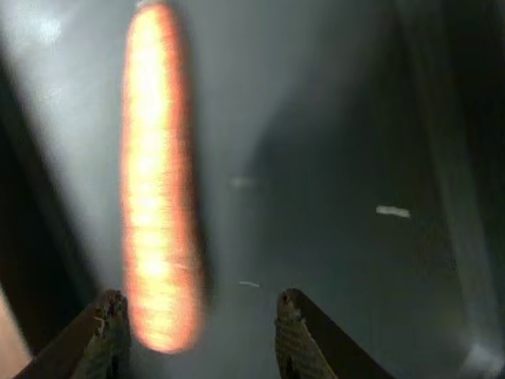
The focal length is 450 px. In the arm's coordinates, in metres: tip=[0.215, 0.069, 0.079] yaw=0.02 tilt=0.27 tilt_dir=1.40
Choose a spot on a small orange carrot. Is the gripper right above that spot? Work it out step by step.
Small orange carrot: at (161, 250)
Where the gripper would land: (184, 206)
Gap right in the image ≈ -0.009 m
Gap up in the image ≈ -0.014 m
Image right, in the arm's axes = (cos(yaw), sin(yaw)) = (cos(0.02), sin(0.02)) = (1.000, 0.020)
Image up, in the arm's axes = (-sin(yaw), cos(yaw)) = (-0.020, 1.000)
Move = gap right × image right + gap up × image up = -0.009 × (1.000, 0.020) + (-0.014) × (-0.020, 1.000) = (-0.009, -0.014) m
Goal = tip + move = (0.215, 0.069) + (-0.009, -0.014) = (0.206, 0.055) m
Length of the move = √((-0.009)² + (-0.014)²) = 0.017 m
Lined up (within 0.02 m)? 0.017 < 0.02, so yes
